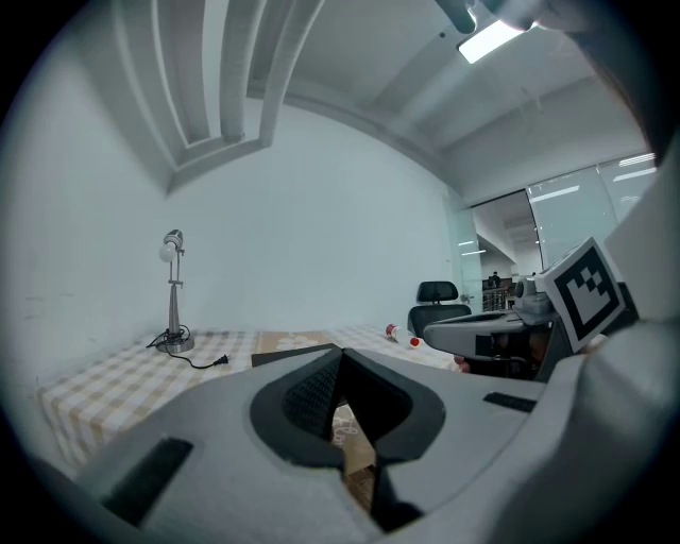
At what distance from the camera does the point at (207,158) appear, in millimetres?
658 mm

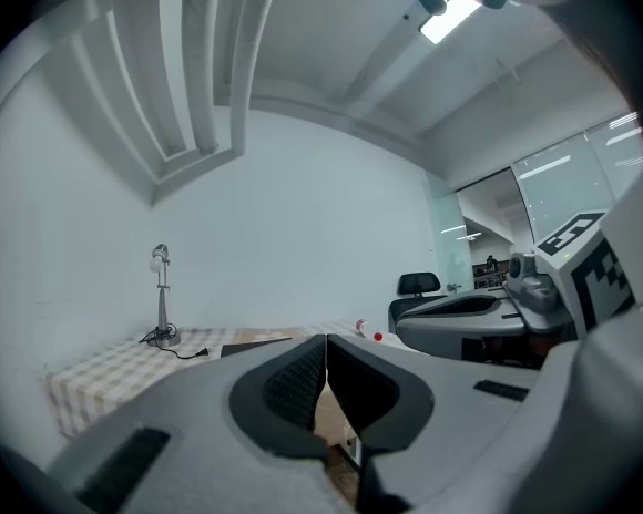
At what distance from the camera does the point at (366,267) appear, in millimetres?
1216 mm

